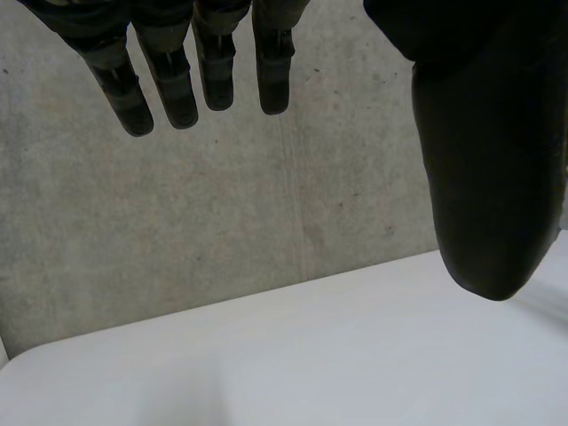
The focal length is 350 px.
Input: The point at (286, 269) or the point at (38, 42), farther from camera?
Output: point at (286, 269)
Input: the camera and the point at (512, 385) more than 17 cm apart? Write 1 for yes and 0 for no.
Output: 1
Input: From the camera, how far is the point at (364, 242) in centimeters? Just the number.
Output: 77.5
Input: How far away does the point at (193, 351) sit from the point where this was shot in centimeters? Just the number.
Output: 56.2
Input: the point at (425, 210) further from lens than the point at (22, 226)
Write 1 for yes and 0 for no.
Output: 1
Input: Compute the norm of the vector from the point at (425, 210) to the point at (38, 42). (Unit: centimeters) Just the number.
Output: 80.3
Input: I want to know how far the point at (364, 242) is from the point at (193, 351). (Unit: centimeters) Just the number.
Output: 42.1
